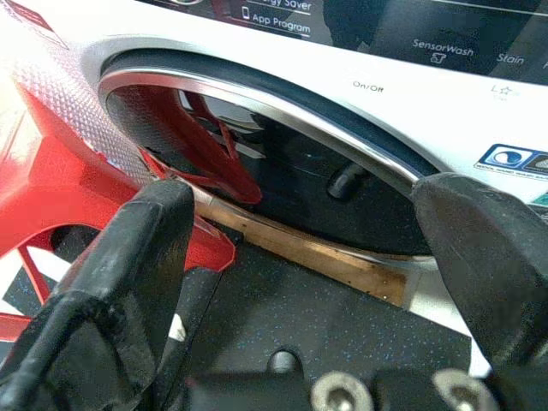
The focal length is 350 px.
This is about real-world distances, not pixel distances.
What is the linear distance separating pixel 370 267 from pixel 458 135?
1.845 ft

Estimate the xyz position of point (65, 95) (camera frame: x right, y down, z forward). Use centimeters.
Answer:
(-24.7, -12.4, 40.0)

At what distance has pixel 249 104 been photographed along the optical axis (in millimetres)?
236

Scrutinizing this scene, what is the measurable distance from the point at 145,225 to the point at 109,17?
0.792ft

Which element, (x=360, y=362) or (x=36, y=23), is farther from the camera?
(x=360, y=362)

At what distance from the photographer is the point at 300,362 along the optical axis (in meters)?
0.640

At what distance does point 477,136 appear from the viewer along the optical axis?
0.193m

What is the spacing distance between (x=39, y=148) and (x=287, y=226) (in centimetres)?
43.4

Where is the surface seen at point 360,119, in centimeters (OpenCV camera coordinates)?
(5.4, -5.2, 22.0)

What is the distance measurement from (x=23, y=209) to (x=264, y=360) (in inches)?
19.21

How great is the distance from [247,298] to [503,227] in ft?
2.186

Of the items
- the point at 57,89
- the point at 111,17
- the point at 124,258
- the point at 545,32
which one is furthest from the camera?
the point at 57,89

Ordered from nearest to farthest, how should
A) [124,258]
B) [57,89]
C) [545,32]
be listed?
1. [124,258]
2. [545,32]
3. [57,89]

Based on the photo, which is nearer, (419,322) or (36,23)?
(36,23)

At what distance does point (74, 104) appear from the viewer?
1.340 feet

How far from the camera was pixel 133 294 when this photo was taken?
6.0 cm

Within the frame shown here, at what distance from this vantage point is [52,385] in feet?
0.172

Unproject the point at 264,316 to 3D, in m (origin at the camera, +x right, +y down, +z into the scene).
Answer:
(-0.022, 0.229, 0.680)

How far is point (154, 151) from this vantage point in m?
0.519

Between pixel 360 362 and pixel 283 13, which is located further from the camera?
pixel 360 362

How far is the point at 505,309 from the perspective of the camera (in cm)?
6.6

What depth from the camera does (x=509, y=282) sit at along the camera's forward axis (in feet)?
0.210

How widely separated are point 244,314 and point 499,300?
26.03 inches
